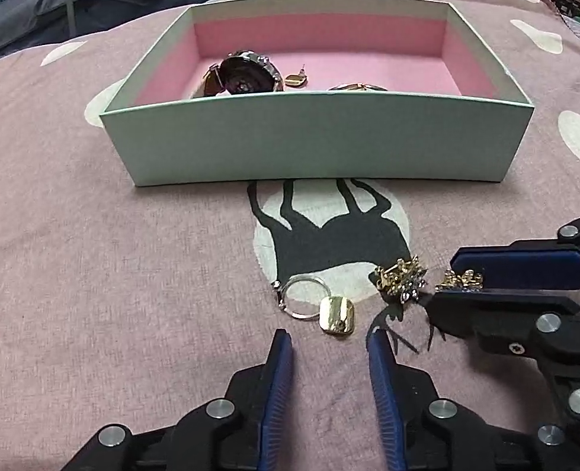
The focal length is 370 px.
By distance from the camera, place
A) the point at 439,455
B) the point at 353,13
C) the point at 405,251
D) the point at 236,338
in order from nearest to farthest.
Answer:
1. the point at 439,455
2. the point at 236,338
3. the point at 405,251
4. the point at 353,13

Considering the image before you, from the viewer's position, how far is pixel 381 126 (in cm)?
14.7

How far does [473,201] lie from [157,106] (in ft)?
0.498

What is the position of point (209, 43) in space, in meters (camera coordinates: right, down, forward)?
(-0.067, -0.153, 0.258)

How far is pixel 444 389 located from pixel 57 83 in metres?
0.361

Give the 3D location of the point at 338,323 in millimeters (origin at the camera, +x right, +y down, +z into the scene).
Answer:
(17, 32, 128)

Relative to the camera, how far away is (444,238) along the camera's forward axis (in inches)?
5.84

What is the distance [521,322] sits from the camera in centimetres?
9.1

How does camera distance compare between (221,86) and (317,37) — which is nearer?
(221,86)

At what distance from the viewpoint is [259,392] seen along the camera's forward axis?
8.7cm

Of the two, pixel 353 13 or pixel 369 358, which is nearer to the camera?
pixel 369 358

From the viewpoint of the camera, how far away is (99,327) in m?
0.126

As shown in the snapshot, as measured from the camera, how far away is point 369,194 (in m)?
0.167

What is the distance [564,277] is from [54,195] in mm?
242

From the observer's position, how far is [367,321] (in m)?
0.129

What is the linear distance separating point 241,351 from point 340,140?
0.317ft

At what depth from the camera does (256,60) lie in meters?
0.184

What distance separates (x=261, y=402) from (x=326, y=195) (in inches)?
4.26

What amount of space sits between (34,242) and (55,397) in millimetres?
85

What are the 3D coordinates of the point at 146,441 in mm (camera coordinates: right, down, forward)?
(-34, 47, 69)

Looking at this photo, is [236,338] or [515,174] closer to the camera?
[236,338]

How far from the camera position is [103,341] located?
123 mm

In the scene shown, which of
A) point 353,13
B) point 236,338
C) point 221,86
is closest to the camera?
point 236,338
